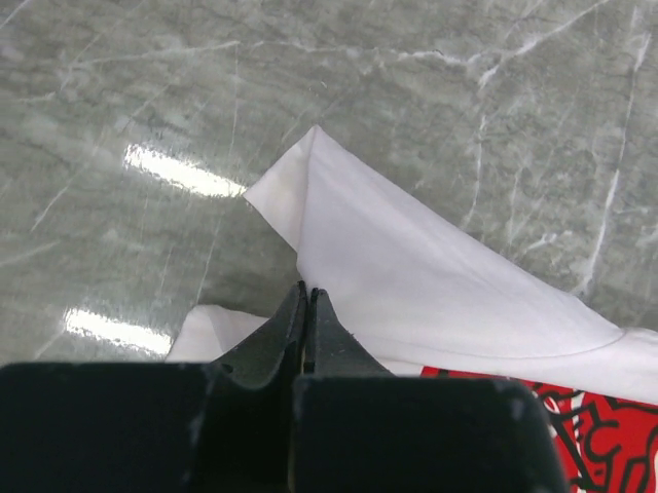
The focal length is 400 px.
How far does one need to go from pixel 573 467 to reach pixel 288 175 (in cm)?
33.6

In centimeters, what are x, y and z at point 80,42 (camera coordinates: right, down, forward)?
(-13.6, -11.4, 21.9)

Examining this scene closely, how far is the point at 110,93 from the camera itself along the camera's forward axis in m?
0.225

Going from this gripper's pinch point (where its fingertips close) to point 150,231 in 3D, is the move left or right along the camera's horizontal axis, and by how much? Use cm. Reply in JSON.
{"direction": "left", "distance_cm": 9.8}

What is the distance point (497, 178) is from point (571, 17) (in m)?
0.134

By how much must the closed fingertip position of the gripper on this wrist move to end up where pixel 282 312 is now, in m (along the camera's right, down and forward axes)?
(-0.007, 0.000, -0.035)

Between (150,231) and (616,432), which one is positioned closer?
(150,231)

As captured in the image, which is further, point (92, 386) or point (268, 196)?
point (268, 196)

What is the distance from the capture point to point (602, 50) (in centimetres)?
30.7

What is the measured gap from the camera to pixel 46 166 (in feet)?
0.722

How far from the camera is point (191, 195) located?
9.47 inches

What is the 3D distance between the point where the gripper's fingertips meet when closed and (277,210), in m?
0.116

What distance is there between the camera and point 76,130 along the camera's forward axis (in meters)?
0.222

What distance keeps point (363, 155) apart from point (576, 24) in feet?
0.650

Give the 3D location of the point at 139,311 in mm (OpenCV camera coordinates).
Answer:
(-112, 37, 239)

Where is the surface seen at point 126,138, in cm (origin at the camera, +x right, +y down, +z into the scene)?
(-11.5, -6.4, 22.9)

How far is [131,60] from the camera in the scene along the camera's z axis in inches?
8.89

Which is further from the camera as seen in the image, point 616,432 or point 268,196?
point 616,432

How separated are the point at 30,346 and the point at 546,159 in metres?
0.365

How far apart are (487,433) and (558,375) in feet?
1.059

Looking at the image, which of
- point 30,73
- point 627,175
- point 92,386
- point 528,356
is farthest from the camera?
point 627,175

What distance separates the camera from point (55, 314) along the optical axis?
0.746ft

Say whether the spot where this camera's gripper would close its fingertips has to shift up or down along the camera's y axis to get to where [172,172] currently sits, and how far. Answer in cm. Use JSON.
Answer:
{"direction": "up", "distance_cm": 6.3}

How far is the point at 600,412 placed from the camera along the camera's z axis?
1.099ft

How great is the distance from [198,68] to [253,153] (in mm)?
58

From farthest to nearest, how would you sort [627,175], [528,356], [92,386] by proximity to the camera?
[627,175]
[528,356]
[92,386]

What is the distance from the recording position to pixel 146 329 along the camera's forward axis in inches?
9.47
